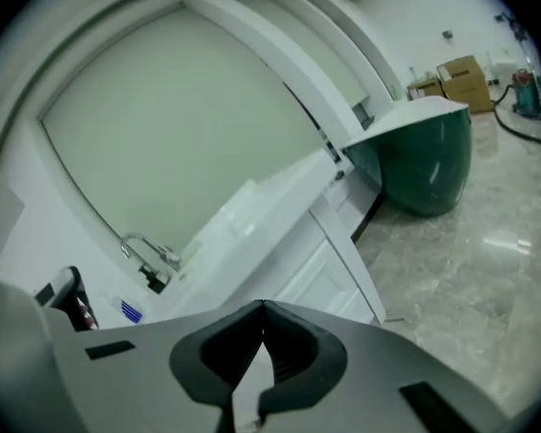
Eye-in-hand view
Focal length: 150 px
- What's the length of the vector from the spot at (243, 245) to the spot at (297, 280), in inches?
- Somewhere around 5.8 in.
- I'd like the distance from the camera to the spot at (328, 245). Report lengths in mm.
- About 298 mm from the camera.
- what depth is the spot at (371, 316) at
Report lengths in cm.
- Somewhere near 42.5 cm.
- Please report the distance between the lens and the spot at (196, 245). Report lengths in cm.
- Its depth is about 55.5 cm.
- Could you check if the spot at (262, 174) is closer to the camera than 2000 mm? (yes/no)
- yes
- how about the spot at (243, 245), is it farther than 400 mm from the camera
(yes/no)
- no
